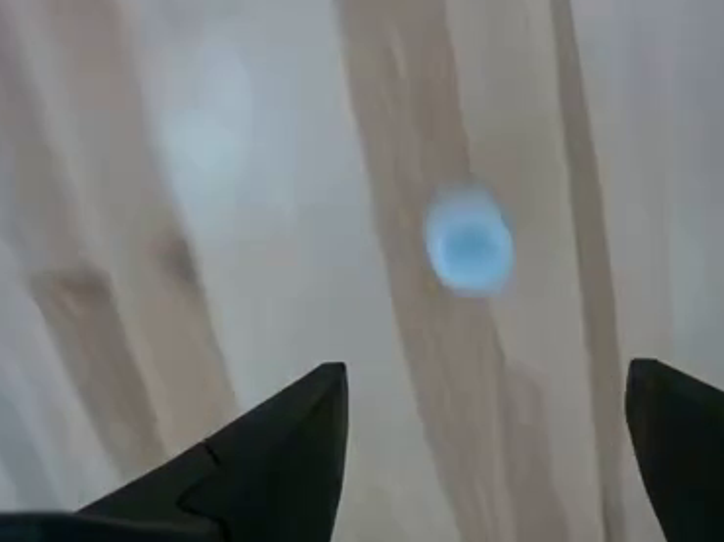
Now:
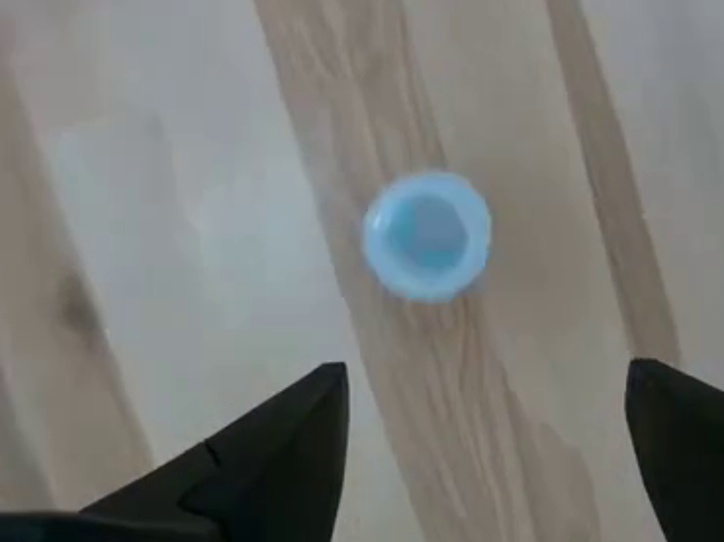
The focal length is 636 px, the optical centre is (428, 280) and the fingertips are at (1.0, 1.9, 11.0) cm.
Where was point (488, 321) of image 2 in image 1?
[487, 291]
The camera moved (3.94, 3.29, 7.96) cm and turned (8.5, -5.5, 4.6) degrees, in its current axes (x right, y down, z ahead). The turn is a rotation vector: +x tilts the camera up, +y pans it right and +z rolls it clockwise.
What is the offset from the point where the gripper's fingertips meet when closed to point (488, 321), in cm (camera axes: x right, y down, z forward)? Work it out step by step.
Match in image 1: (487, 291)
Lens distortion: small
Without the rotation = (487, 291) rotated by (-8.5, 5.5, -4.6) degrees = (555, 380)
Parallax in x = 555 - 488 = 67 px
Pixels from centre = 555 - 428 = 127 px
Depth = (focal length * move right - pixels from centre * move ahead) / parallax = (636 * 3.94 - 127 * 7.96) / 67 = (2505.84 - 1010.92) / 67 = 1494.92 / 67 = 22.3 cm
Right of the camera = (x - centre x) * depth / focal length = (488 - 428) * 22.3 / 636 = 2.1 cm
Down from the camera = (y - centre y) * depth / focal length = (321 - 280) * 22.3 / 636 = 1.4 cm
Offset = (right, down, depth) - fingertips = (2.1, 1.4, 22.3) - (1.0, 1.9, 11.0) = (1.1, -0.5, 11.3) cm
Between the fingers? no
